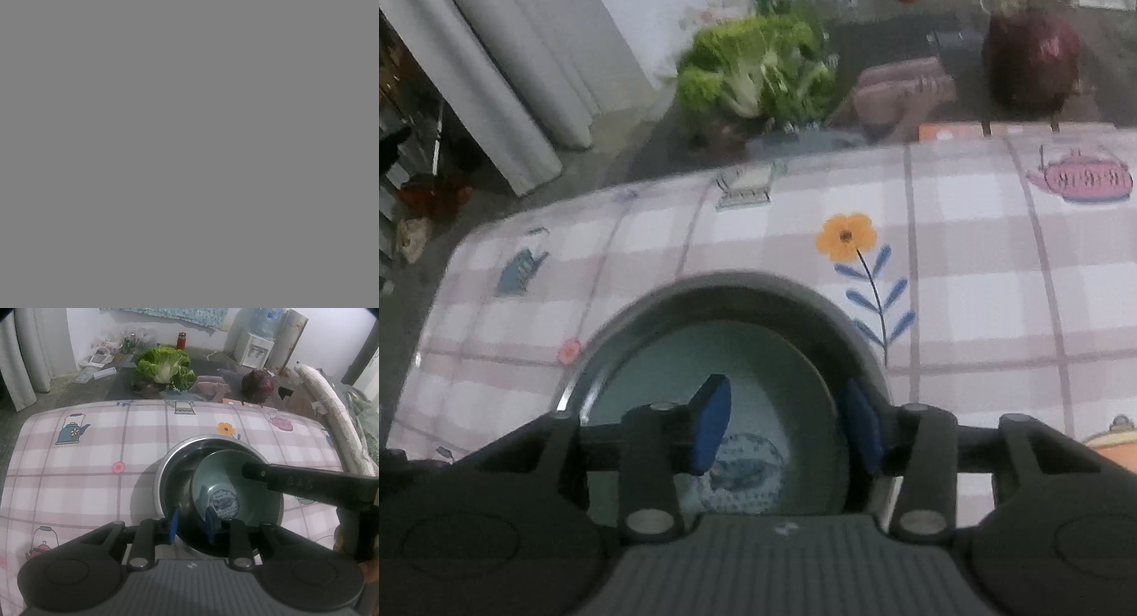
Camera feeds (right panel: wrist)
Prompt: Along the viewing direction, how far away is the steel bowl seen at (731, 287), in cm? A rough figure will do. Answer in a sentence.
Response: The steel bowl seen at (731, 287) appears at a camera distance of 17cm.

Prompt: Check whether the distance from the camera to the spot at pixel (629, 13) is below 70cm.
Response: Nope.

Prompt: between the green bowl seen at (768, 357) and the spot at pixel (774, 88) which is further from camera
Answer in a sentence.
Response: Of the green bowl seen at (768, 357) and the spot at pixel (774, 88), the one farther from the camera is the spot at pixel (774, 88).

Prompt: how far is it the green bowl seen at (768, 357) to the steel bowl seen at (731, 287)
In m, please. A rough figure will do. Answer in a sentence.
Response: The direct distance between the green bowl seen at (768, 357) and the steel bowl seen at (731, 287) works out to 0.03m.

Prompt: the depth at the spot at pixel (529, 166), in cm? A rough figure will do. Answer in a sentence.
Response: In camera coordinates, the spot at pixel (529, 166) has a depth of 139cm.

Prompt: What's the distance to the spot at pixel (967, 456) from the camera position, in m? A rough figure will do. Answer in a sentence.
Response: From the lens, the spot at pixel (967, 456) is about 0.08m away.

